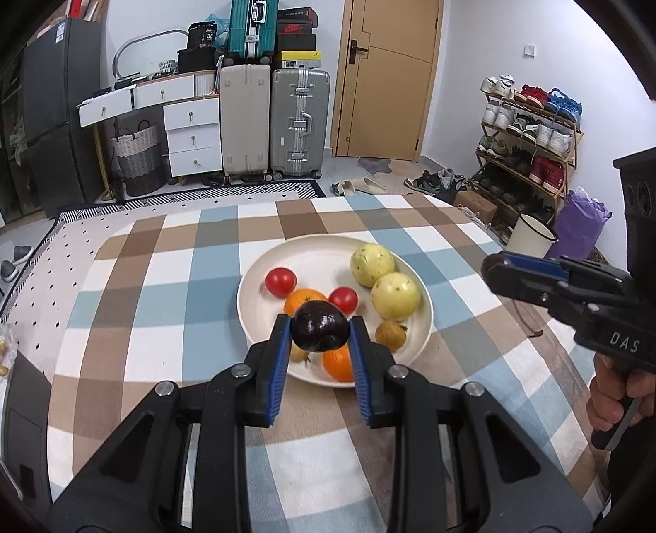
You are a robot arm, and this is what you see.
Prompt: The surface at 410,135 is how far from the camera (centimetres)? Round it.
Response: 224cm.

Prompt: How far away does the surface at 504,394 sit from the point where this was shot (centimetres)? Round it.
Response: 19cm.

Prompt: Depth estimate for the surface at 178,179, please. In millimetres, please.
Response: 1476mm.

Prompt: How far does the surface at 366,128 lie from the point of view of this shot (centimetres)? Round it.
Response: 208cm.

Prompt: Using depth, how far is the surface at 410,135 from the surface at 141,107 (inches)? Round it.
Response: 93in.

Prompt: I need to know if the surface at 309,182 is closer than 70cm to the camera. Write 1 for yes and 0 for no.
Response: 0

